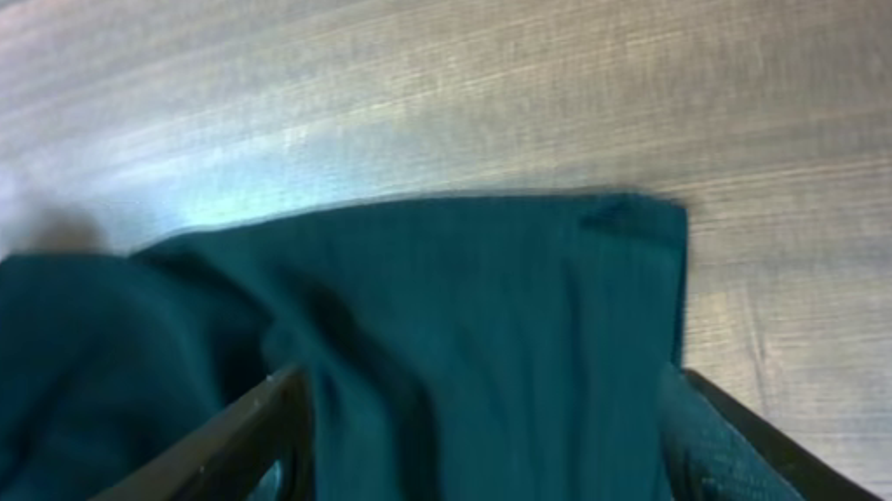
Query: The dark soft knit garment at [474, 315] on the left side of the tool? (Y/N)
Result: Y
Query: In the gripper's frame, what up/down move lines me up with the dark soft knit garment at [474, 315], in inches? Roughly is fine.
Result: It's 3 inches down in the gripper's frame.
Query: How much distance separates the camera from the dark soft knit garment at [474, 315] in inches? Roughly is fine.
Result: Somewhere near 10 inches.
